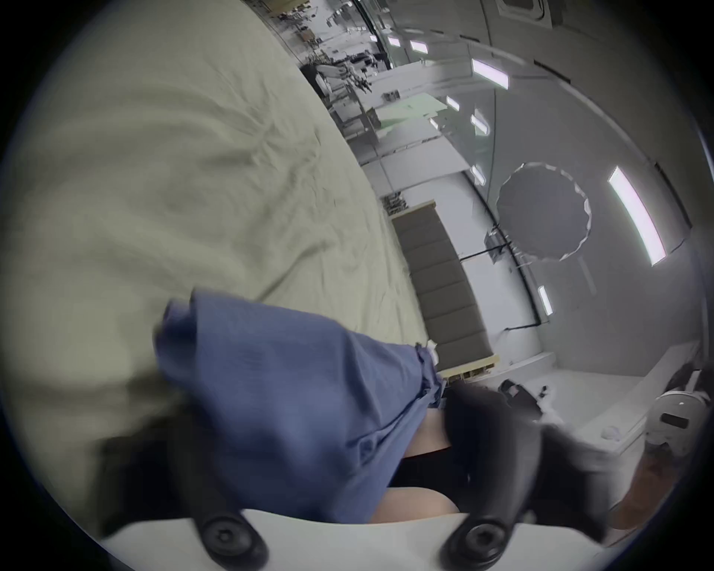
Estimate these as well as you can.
Of the surface at (392, 187) and the surface at (427, 334), the one sitting further away is the surface at (392, 187).
The estimated depth of the surface at (501, 321) from the camera is 18.9 ft.
Measured in 3D, the distance from the surface at (443, 307) to the surface at (485, 354) is 1.2 ft.
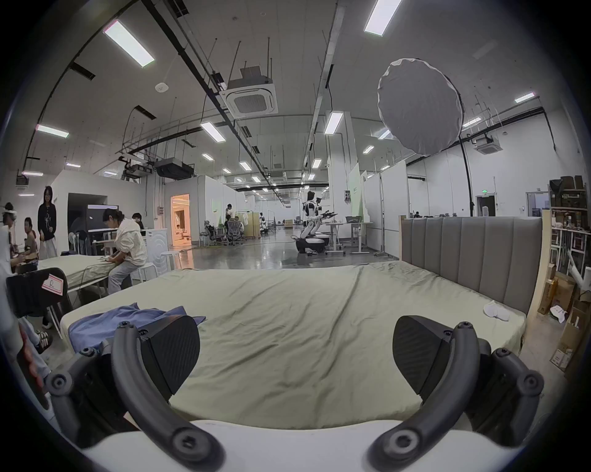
Of the surface at (371, 185) and the surface at (182, 172), the one sitting further away is the surface at (182, 172).
The estimated depth of the surface at (231, 122) from the camera is 14.0 ft.
Measured in 3D, the distance from the surface at (182, 172) to the surface at (371, 185) is 23.8 ft.
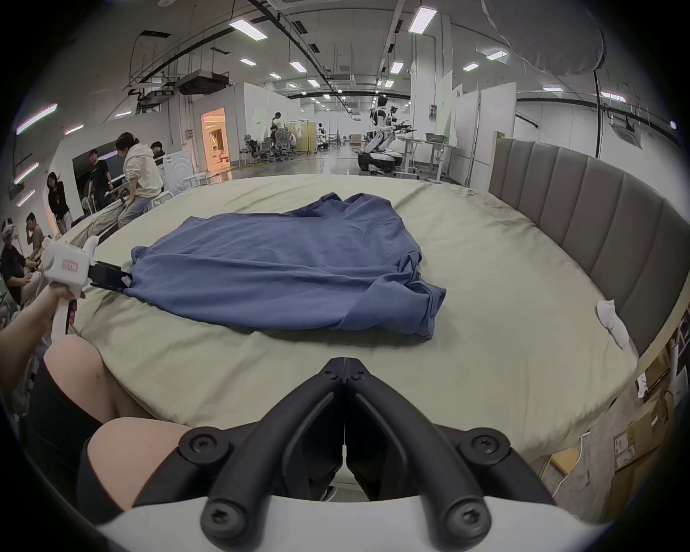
Of the surface at (388, 294) and the surface at (278, 104), the one sitting further away is the surface at (278, 104).
The estimated depth of the surface at (419, 274) from the camera is 1.0 ft.
Measured in 3D, the distance from the surface at (194, 184) to the surface at (419, 274) is 10.6 ft.
